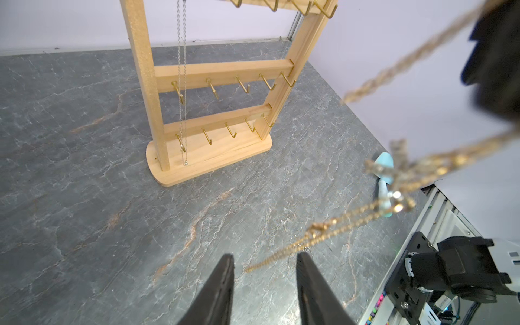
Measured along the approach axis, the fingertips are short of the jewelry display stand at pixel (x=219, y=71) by 19.1cm.
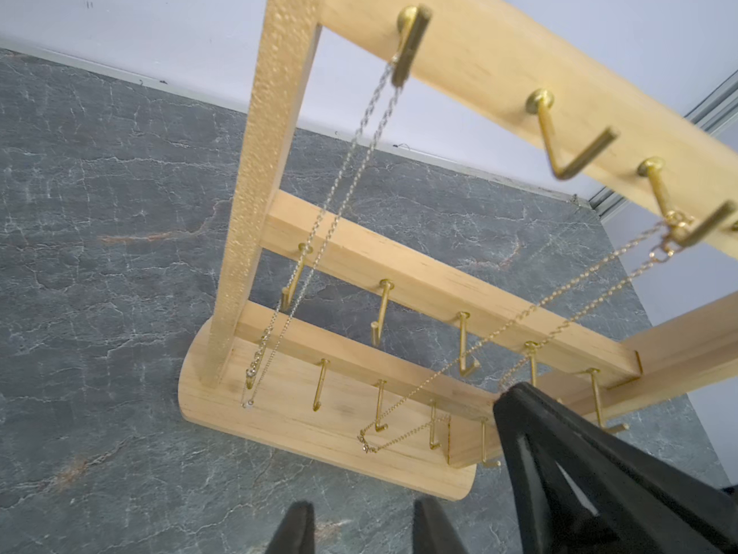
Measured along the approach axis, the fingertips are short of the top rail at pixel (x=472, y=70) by 4.9cm.
